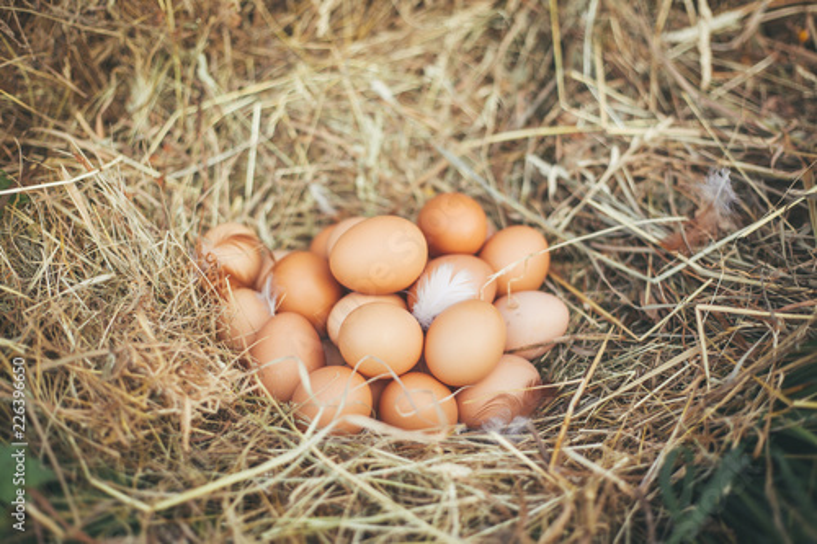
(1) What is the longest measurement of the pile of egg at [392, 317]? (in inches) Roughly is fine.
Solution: approx. 8 inches
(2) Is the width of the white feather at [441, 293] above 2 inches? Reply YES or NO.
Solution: NO
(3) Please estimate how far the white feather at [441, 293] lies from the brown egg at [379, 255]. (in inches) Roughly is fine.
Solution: approx. 2 inches
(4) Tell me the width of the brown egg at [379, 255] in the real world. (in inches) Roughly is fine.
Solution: approx. 2 inches
